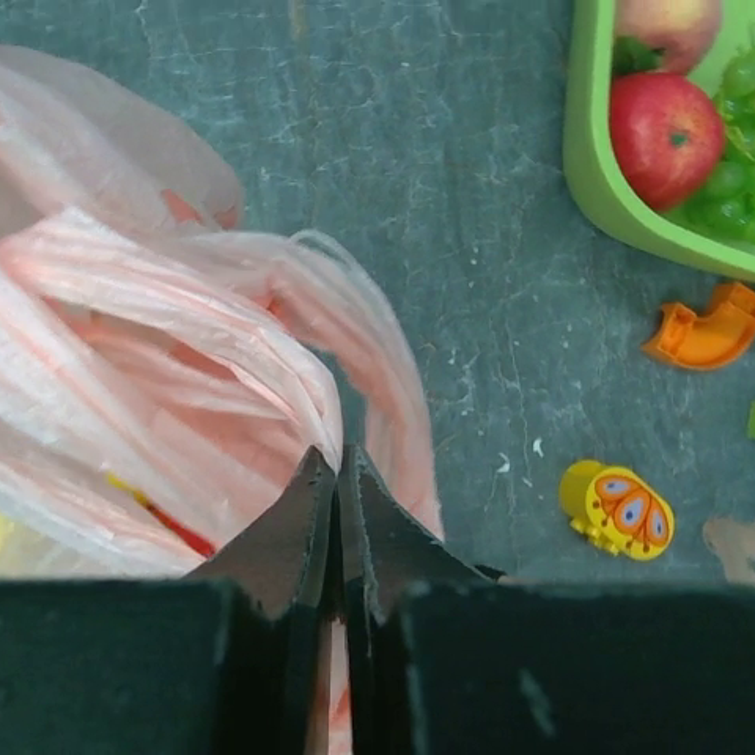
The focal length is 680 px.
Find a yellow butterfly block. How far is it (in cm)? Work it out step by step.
Location: (618, 511)
Endpoints: (568, 469), (661, 551)
Size in the image = √((661 - 568)² + (551 - 469)²) = 124 px
Real size ≈ 7.0 cm
Distance = focal length · real size / size in the image = 680 · 7.0 / 124 = 38.4 cm
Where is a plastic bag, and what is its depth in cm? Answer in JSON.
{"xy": [57, 337], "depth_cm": 12.9}
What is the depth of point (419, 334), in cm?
39.7
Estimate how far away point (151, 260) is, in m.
0.136
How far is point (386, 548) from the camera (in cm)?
8.8
